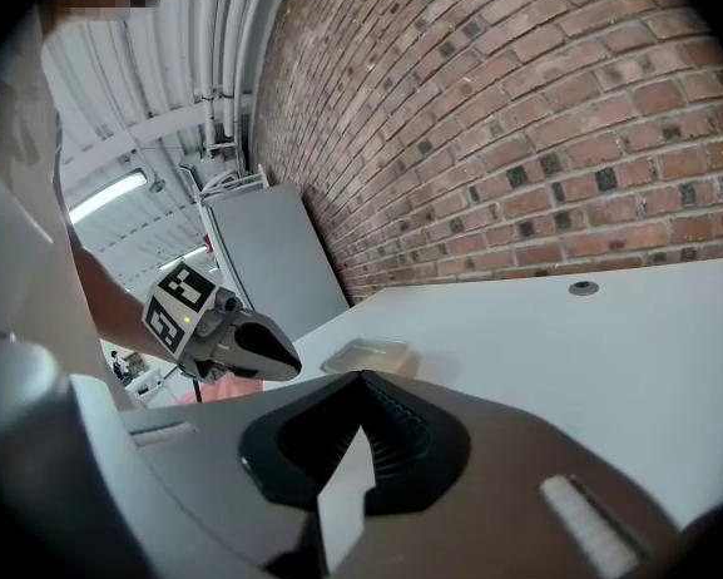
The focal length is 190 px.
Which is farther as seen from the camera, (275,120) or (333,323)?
(275,120)

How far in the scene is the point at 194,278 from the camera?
179 mm

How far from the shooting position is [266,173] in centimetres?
156.2

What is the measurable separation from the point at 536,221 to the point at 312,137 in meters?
1.00

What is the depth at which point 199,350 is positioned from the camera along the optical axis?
162 millimetres

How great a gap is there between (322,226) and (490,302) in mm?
1005

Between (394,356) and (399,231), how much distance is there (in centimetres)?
47.8

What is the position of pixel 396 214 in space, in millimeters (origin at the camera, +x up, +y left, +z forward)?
(261, -122, 625)

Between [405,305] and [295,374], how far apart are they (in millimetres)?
427

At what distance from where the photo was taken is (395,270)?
0.77 metres

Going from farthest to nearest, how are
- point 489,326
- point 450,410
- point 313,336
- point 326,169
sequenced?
point 326,169, point 313,336, point 489,326, point 450,410

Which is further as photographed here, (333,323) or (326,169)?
(326,169)

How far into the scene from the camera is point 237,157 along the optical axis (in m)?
1.61

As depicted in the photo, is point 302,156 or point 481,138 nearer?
point 481,138

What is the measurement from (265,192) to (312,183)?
0.904 ft

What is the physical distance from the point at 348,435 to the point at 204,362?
18.8cm

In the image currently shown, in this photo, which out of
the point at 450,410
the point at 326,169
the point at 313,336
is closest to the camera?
the point at 450,410

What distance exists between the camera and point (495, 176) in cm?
33.1

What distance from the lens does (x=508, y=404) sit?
160mm

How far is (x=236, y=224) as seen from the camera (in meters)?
0.84

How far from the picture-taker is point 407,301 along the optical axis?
60.2 cm

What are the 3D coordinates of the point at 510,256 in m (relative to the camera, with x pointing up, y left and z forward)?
(0.079, -0.368, 0.390)

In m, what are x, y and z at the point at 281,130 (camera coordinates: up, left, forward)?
(1.053, 0.546, 0.978)
